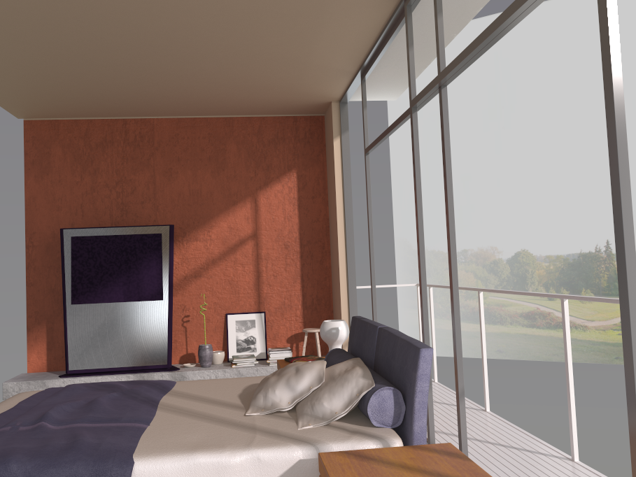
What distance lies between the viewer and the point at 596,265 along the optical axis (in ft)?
69.2

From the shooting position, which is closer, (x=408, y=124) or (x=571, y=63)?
(x=571, y=63)

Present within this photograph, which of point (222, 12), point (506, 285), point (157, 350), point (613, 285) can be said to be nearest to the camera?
point (222, 12)

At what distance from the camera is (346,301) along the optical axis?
6829 mm

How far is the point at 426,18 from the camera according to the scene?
469cm

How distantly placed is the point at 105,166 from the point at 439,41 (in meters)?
4.67

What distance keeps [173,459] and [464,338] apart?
21.9m

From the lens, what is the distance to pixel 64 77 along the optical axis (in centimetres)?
566

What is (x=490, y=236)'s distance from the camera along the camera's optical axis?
75.4 ft

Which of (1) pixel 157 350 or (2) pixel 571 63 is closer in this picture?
(1) pixel 157 350

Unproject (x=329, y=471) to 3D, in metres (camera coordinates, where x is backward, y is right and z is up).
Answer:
(-2.32, 0.04, -0.86)

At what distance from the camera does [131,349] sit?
661 cm

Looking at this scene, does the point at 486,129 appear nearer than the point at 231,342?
No

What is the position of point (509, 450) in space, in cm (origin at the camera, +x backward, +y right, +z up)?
(-408, 124, -138)

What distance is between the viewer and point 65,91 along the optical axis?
6.07m

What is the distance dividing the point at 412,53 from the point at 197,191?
3723 mm

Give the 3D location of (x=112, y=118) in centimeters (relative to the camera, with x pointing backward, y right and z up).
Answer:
(-717, -240, 140)

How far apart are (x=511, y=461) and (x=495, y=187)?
20.1 meters

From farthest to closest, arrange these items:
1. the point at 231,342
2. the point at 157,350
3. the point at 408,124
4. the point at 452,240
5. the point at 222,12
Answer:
the point at 408,124
the point at 231,342
the point at 157,350
the point at 222,12
the point at 452,240

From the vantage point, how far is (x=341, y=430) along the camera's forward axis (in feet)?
9.34

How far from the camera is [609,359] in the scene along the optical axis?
20.8 meters

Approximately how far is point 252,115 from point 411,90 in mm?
3483

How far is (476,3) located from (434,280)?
66.3 feet
